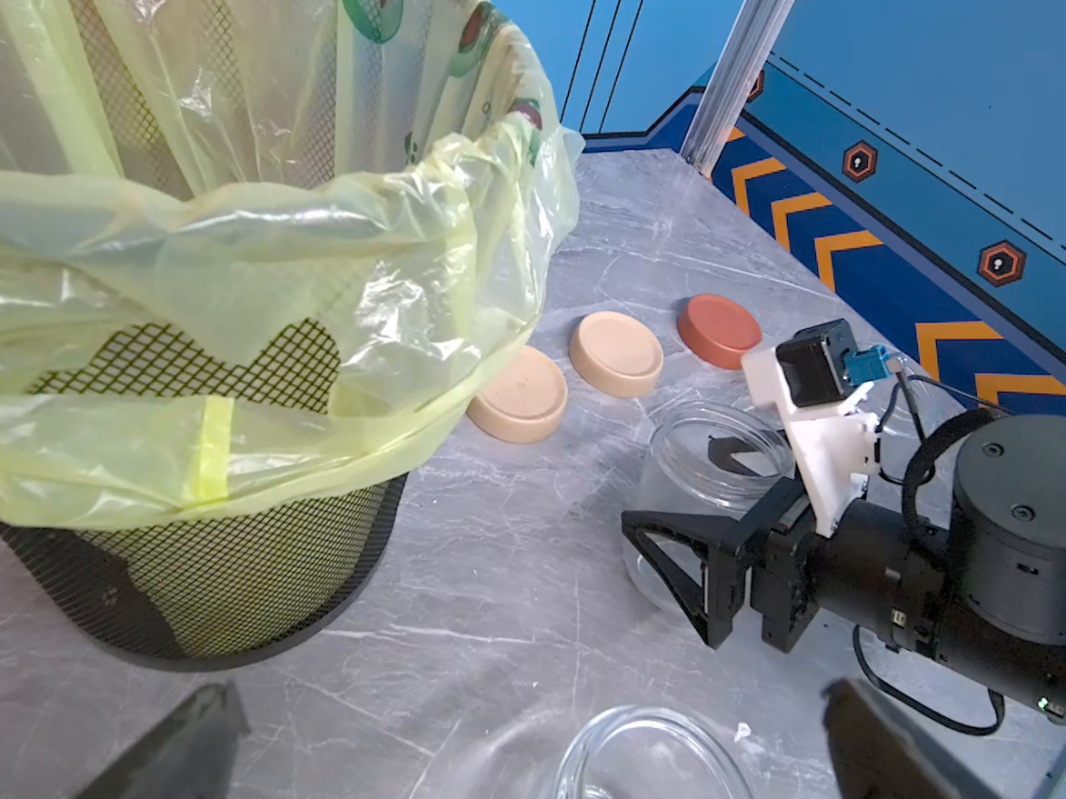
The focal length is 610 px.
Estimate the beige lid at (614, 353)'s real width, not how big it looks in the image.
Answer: 3.1 inches.
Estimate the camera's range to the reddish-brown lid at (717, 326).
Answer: 23.1 inches.
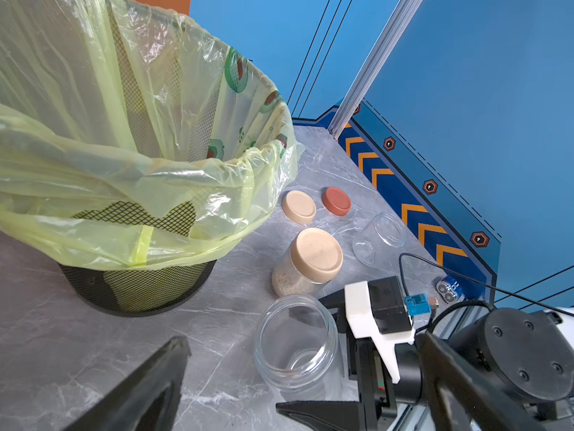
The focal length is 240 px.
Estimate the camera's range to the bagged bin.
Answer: 12.2 inches.
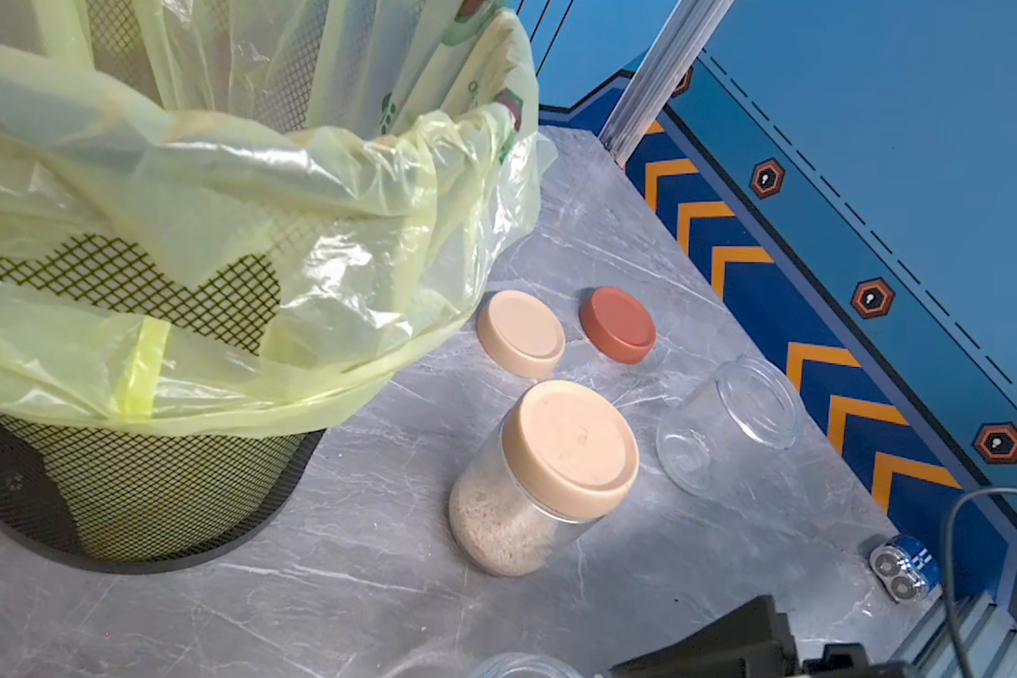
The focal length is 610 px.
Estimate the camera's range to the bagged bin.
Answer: 4.5 inches.
